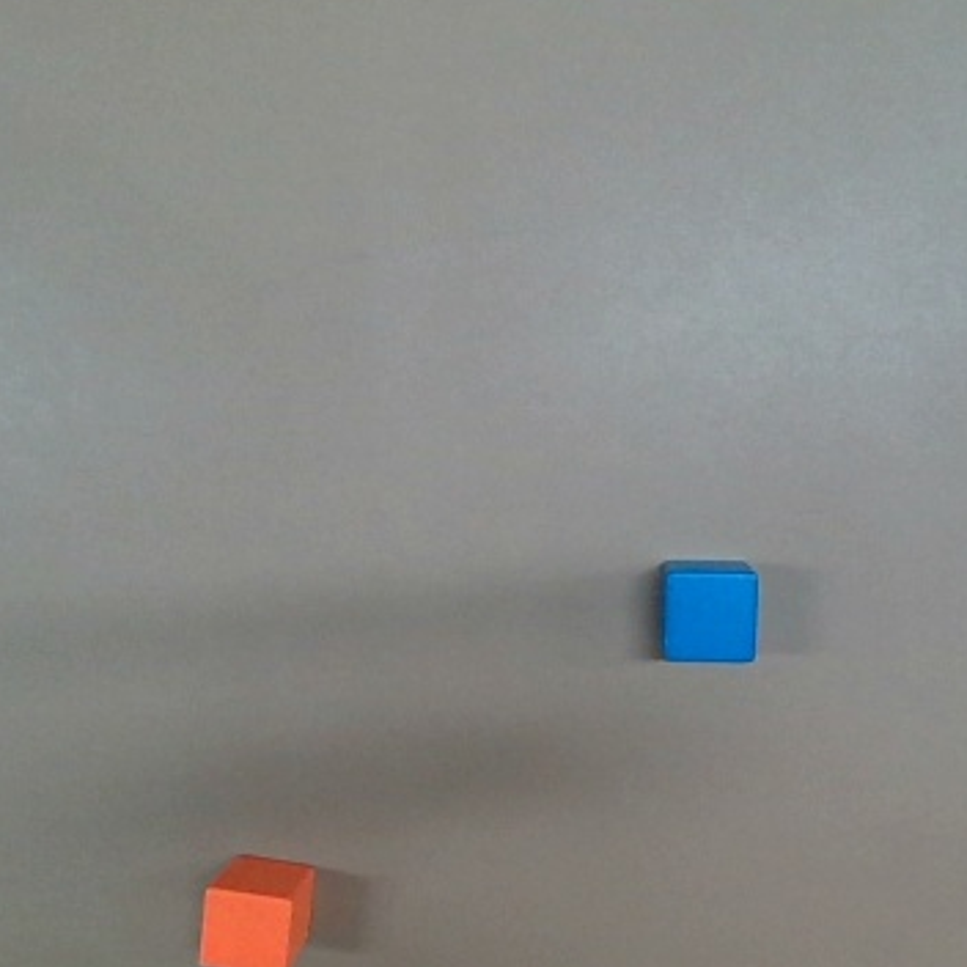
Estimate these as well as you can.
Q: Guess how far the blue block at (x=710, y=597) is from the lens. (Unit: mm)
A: 566
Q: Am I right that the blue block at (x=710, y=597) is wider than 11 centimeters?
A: no
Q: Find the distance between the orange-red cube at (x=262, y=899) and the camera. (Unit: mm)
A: 600
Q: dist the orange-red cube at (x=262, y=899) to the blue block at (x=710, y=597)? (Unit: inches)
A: 12.0
